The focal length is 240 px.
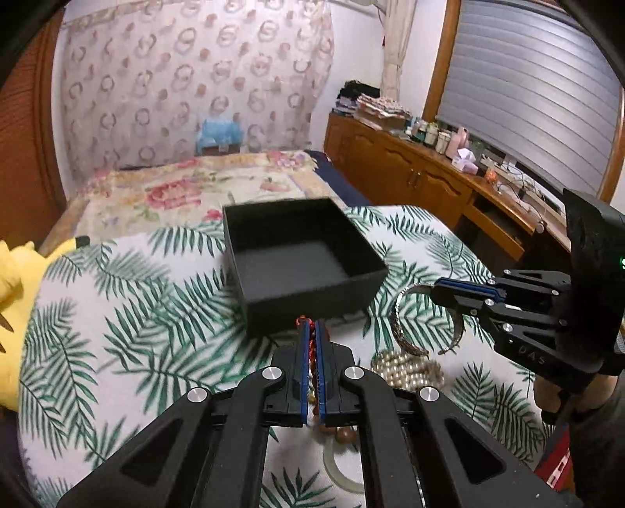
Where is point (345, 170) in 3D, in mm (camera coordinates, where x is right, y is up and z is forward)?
(284, 827, 1966)

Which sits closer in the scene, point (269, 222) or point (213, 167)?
point (269, 222)

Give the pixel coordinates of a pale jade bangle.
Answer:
(340, 467)

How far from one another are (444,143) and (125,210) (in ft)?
6.121

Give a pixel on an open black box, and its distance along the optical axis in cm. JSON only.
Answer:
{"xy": [312, 308], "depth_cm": 19.8}

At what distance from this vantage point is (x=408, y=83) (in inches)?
58.51

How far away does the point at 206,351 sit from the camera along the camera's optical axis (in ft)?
0.592

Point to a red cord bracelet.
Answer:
(311, 346)

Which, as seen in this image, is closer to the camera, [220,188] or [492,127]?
[220,188]

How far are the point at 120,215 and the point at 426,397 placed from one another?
3.533ft

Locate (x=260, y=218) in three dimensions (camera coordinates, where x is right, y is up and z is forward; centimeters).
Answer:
(-5.8, 5.3, 25.8)

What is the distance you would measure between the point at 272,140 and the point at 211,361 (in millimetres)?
2079

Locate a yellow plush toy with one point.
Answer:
(8,281)

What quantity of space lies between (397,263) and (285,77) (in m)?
1.985

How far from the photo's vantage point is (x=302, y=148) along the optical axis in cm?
202.5

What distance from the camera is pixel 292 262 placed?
0.273 meters

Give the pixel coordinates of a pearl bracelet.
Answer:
[408,369]

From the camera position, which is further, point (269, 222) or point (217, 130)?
point (217, 130)

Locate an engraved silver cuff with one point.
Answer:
[399,332]

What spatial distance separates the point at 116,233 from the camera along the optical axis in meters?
0.638

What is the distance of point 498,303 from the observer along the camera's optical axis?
0.440 ft

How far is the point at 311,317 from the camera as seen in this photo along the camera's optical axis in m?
0.208

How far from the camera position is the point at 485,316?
130 mm
